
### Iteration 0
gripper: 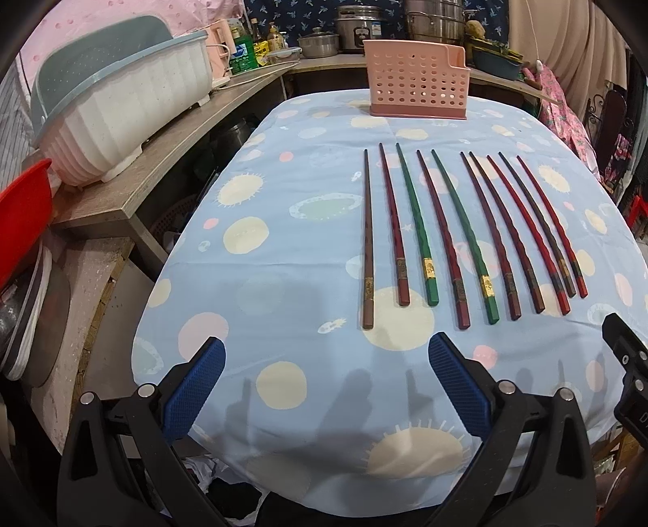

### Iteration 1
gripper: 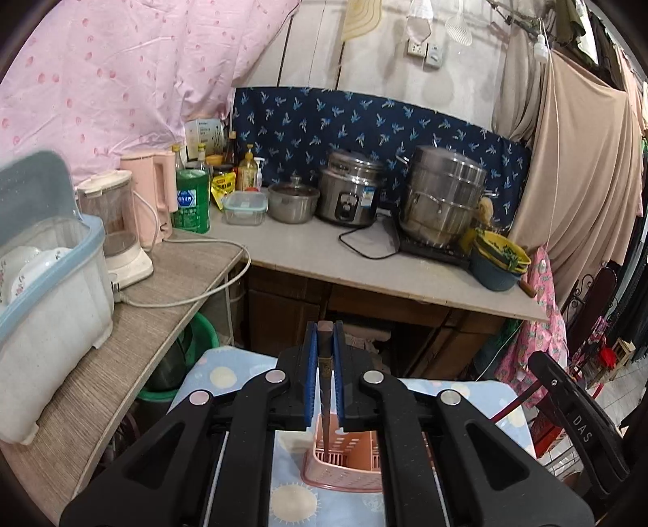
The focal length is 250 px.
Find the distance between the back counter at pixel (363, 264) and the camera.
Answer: around 0.71 m
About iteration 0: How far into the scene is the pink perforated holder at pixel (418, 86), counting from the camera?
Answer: around 0.32 m
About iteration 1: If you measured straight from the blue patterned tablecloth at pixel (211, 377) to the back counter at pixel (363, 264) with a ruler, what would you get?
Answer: around 0.50 m
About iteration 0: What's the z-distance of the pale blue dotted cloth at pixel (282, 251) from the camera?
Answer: around 0.22 m
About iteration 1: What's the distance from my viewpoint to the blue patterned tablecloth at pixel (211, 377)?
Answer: around 0.37 m
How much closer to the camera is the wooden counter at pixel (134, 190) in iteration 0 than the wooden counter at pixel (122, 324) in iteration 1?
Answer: 0.10 m
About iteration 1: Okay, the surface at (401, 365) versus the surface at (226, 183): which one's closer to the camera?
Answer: the surface at (226, 183)
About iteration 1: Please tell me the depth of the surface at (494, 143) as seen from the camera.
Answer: around 0.86 m
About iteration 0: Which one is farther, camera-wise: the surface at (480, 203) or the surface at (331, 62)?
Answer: the surface at (331, 62)
